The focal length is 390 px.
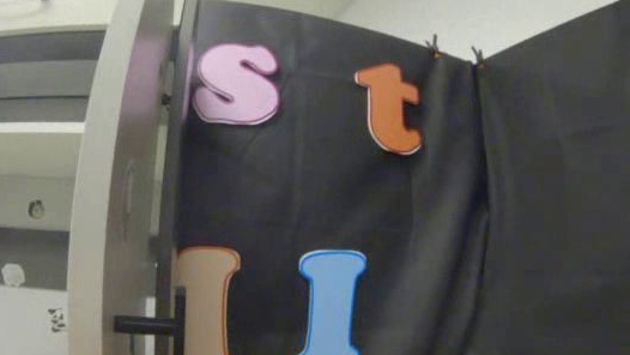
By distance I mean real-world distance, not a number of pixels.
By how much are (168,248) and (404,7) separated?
1784 mm

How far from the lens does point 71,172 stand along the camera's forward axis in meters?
0.556

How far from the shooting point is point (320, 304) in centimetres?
79.6

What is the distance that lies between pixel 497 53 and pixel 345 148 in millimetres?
628

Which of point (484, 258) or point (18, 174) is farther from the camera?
point (484, 258)

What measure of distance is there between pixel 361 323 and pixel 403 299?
0.124m

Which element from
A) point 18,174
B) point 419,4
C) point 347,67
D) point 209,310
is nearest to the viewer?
point 18,174

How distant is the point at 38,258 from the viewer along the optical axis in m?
0.547

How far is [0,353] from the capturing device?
0.462 m

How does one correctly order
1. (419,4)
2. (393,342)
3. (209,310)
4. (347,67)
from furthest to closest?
(419,4) > (347,67) > (393,342) > (209,310)

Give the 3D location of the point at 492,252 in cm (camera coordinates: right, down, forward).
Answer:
(47.9, 20.2, 92.8)

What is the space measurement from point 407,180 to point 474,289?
37.1cm

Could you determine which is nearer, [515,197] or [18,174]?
[18,174]

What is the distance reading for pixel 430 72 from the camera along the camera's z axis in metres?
1.069

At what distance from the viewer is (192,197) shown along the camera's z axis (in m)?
0.746

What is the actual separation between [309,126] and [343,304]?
0.458 metres

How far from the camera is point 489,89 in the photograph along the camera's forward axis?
1.051 meters

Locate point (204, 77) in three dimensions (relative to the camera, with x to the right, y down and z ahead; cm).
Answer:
(-23.6, -26.0, 80.9)

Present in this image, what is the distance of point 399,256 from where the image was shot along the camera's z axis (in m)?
0.890

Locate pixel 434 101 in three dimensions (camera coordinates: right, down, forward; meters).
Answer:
(0.337, -0.245, 1.026)

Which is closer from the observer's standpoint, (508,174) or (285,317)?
(285,317)

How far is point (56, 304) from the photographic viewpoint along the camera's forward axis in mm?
540

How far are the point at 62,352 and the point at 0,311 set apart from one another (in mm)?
152
